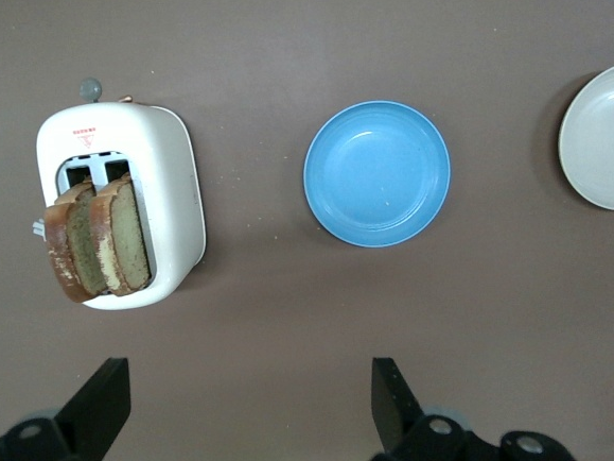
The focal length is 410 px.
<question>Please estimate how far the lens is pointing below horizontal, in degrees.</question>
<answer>Approx. 77 degrees.</answer>
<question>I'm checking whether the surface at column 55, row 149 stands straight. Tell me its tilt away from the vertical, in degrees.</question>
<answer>Approx. 88 degrees.</answer>
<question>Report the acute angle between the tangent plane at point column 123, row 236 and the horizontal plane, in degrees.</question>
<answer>Approx. 87 degrees.</answer>
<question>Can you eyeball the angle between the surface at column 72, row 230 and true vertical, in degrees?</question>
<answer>Approx. 3 degrees.</answer>
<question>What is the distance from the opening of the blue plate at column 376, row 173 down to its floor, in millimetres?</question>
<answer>Approx. 15 mm.</answer>
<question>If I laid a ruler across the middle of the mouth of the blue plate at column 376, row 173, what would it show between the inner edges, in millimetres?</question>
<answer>Approx. 186 mm.</answer>
